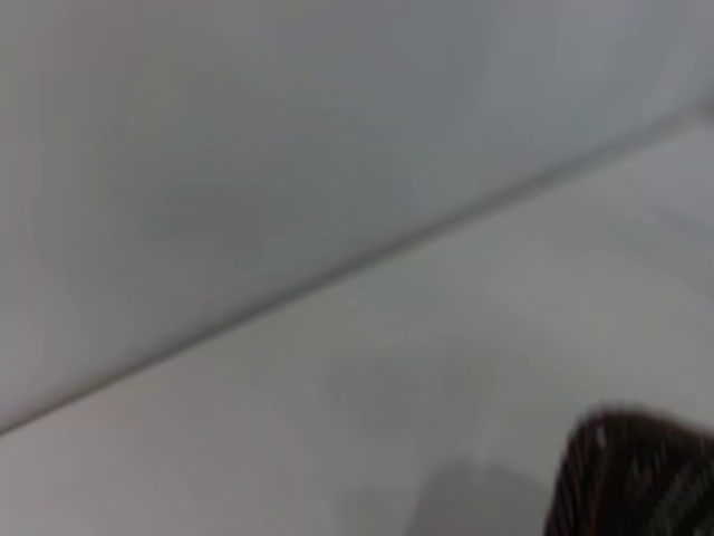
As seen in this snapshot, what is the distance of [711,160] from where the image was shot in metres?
0.526

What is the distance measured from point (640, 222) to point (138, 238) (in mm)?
345

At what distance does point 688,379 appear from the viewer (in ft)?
1.287

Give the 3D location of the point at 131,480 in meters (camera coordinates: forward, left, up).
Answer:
(0.344, 0.110, -0.105)

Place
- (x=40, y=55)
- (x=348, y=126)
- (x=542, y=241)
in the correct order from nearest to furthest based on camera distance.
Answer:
(x=40, y=55)
(x=348, y=126)
(x=542, y=241)

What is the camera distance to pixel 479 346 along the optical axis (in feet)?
1.351

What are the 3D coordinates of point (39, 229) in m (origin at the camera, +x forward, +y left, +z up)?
(0.274, 0.124, 0.017)

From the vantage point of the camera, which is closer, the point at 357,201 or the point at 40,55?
the point at 40,55

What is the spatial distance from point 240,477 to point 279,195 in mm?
145

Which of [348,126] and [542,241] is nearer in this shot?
[348,126]

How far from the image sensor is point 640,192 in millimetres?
501

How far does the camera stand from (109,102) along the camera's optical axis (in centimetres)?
25.0

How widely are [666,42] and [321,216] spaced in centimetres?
25.5

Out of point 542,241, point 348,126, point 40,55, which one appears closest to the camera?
point 40,55

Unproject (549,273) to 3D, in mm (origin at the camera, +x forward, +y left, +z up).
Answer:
(452, -132, -1)

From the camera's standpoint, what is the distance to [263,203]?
1.133 ft

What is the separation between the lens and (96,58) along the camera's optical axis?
0.771 feet

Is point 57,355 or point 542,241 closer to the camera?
point 57,355

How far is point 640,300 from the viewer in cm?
43.5

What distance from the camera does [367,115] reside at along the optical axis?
338 millimetres

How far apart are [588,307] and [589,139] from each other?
0.133 meters

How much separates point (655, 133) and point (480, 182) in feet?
0.615

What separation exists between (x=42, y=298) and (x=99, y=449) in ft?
0.304
